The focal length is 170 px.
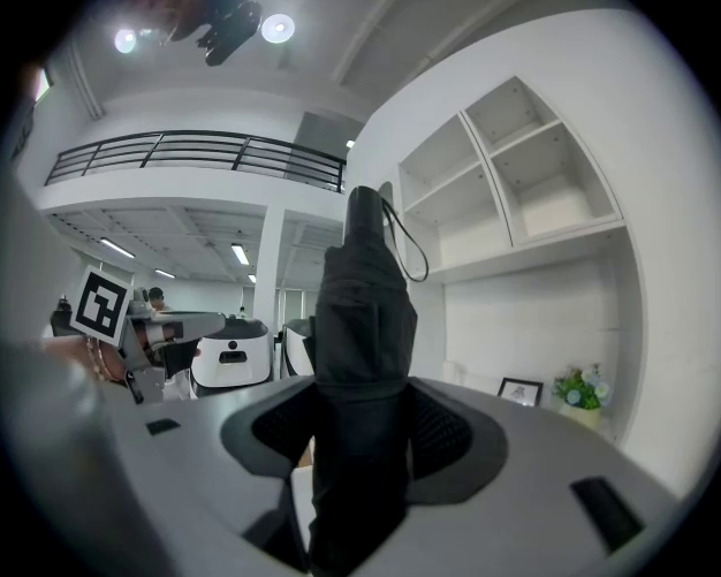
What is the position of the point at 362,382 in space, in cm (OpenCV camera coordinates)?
(0.1, 5.2, 8.8)

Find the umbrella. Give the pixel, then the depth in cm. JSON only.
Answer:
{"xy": [364, 340], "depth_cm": 9.2}

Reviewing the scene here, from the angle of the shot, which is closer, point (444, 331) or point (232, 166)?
point (444, 331)

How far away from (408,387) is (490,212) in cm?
83.5

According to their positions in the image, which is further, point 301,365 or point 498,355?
point 301,365

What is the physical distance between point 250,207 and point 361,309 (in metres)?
2.407

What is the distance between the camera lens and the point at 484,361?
590 mm

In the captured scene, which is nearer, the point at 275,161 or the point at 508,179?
the point at 508,179

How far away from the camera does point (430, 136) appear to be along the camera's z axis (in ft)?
2.025

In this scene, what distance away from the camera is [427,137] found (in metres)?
0.626

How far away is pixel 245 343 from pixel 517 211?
1.479 meters

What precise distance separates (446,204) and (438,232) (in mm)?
207

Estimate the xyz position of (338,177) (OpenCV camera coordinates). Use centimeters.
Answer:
(-37.6, -182.9, 258.7)

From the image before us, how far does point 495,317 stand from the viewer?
57.8cm

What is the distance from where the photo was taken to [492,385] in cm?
53.5

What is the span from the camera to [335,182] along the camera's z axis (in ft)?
8.461

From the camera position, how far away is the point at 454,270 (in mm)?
550

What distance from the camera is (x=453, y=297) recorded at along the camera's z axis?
0.770 metres
